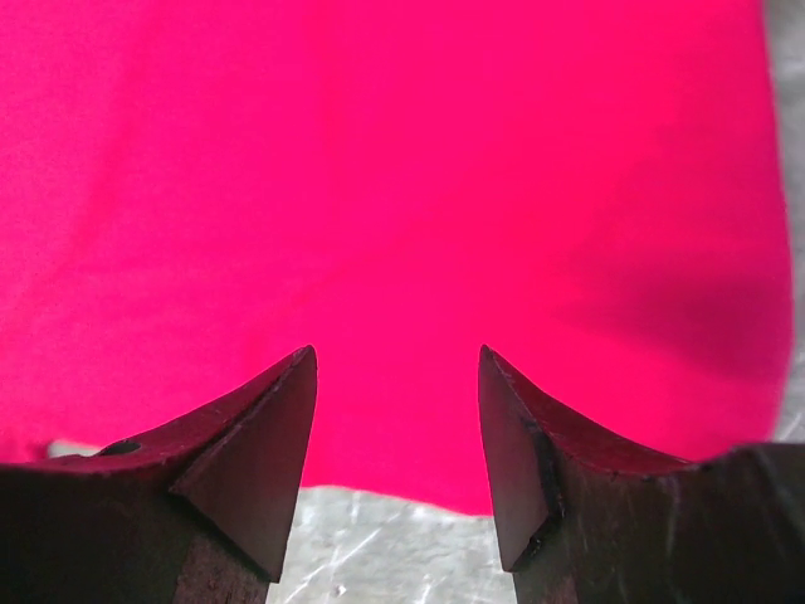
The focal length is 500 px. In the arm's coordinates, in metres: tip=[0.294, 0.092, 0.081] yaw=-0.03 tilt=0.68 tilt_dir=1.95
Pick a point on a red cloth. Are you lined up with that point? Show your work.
Red cloth: pixel (393, 185)
Spot straight below the gripper: (453, 301)
Gap right in the image ≈ -0.026 m
Gap up in the image ≈ 0.048 m
Image right, in the arm's axes = (cos(yaw), sin(yaw)) = (cos(-0.03), sin(-0.03)) = (1.000, -0.030)
Image up, in the arm's axes = (-sin(yaw), cos(yaw)) = (0.030, 1.000)
Move = gap right × image right + gap up × image up = -0.026 × (1.000, -0.030) + 0.048 × (0.030, 1.000) = (-0.025, 0.049) m
Target = tip + move = (0.294, 0.092) + (-0.025, 0.049) = (0.269, 0.141) m
Length of the move = √((-0.025)² + 0.049²) = 0.055 m
Lined up (within 0.02 m)? 0.055 ≥ 0.02, so no
